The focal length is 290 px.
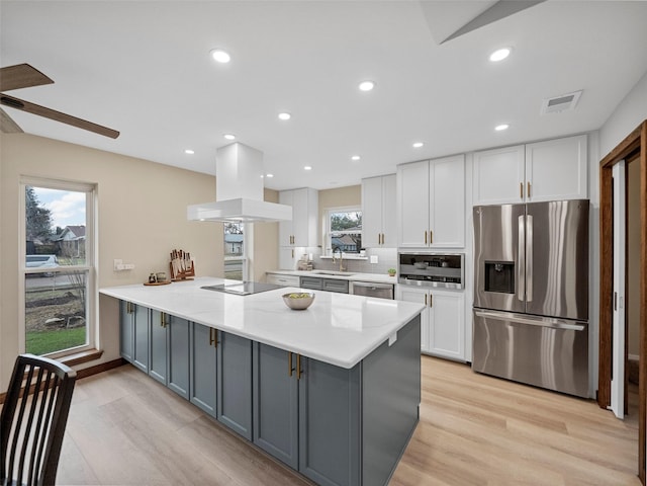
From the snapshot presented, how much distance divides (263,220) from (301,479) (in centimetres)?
218

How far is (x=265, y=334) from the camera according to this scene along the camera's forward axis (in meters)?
1.63

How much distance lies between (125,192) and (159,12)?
263 cm

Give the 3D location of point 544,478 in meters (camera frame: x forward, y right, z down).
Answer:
(1.76, 1.35, 1.44)

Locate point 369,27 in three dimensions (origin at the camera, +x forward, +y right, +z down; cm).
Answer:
(137, 22, -103)

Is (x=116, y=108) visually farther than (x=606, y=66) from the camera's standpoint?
Yes

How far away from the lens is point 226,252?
4637mm

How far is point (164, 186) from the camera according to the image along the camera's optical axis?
3705mm

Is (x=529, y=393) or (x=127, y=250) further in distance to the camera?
(x=127, y=250)

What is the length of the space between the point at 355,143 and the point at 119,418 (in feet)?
10.5

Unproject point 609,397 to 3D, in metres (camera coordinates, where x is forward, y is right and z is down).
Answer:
(2.46, 2.45, 1.32)

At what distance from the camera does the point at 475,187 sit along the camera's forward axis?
3.20 m

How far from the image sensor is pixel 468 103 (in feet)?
6.93

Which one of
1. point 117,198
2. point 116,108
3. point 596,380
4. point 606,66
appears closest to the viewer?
point 606,66

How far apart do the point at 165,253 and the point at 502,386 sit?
4139 mm

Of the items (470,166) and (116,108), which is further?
(470,166)

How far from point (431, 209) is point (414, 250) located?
1.81 ft

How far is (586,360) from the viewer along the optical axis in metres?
2.60

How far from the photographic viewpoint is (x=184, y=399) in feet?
8.52

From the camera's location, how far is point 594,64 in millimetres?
1643

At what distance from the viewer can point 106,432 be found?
2.17m

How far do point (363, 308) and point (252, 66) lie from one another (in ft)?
5.93

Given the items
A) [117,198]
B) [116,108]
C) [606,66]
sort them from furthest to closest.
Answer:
[117,198] → [116,108] → [606,66]
